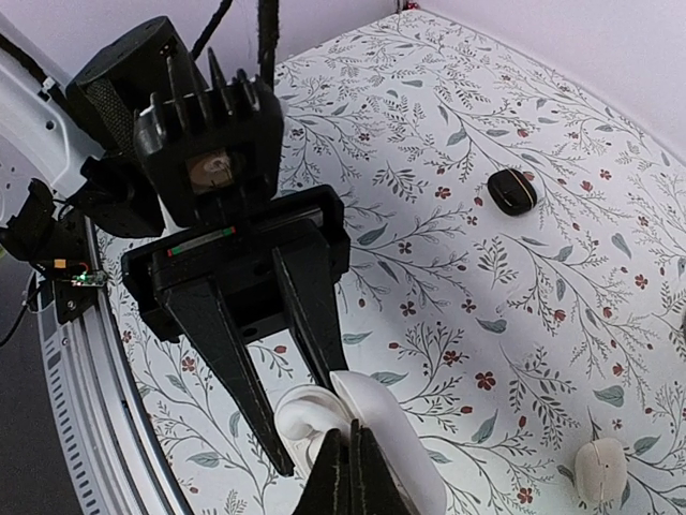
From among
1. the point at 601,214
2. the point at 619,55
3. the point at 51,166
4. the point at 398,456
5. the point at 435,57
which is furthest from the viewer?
the point at 435,57

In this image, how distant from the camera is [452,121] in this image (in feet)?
1.409

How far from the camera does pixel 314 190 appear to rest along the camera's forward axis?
15.9cm

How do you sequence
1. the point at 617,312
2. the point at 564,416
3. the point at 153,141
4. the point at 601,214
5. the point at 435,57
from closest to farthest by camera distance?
the point at 153,141 → the point at 564,416 → the point at 617,312 → the point at 601,214 → the point at 435,57

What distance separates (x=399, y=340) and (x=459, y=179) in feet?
0.623

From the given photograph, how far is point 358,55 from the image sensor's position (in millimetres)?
543

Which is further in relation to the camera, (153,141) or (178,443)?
(178,443)

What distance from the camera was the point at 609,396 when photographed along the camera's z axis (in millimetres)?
243

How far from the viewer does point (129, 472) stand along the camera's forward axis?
26.9 cm

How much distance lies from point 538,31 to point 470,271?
451mm

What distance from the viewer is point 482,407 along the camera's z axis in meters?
0.264

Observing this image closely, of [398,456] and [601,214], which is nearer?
[398,456]

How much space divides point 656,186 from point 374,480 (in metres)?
0.488

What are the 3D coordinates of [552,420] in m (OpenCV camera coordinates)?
(0.171, 0.135, 0.246)

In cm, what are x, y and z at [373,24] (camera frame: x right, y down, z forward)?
(5.6, -44.1, 60.2)

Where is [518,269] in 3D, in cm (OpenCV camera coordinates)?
(16.4, 1.4, 31.8)

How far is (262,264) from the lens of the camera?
143mm

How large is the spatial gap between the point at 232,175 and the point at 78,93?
5.24 inches

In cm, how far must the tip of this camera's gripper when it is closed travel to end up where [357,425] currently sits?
0.6

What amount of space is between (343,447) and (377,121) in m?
0.425

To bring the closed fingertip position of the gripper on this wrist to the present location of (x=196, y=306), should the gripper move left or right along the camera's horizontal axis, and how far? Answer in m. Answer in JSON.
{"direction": "left", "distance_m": 0.054}

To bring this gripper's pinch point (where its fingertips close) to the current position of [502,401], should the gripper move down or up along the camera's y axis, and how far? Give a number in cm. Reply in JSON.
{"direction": "down", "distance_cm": 6.7}

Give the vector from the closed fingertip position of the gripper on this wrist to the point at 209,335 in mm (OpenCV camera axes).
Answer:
(-48, -24, 26)

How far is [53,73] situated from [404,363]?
0.340 m

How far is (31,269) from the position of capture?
1.403ft

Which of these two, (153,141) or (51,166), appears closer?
(153,141)

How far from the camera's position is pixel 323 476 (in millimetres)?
68
